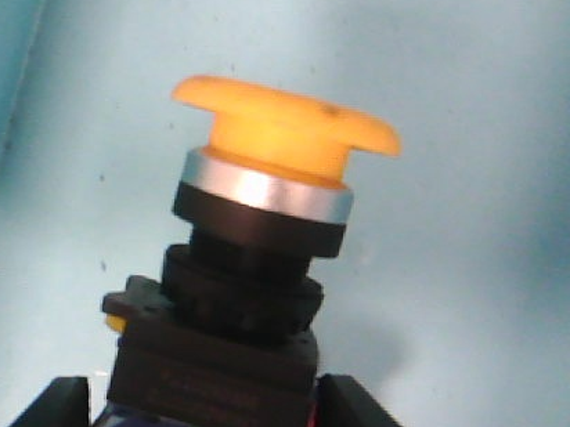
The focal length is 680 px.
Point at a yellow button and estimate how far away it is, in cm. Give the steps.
Location: (292, 136)
Endpoints: (274, 171), (293, 94)
Apparent size = √((293 - 274)² + (171 - 94)²) = 79 px
True size ≈ 1.2 cm
Distance from the camera = focal length × true size / apparent size = 680 × 1.2 / 79 = 10.3 cm
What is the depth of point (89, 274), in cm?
20.2
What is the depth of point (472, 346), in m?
0.198
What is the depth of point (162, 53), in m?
0.199
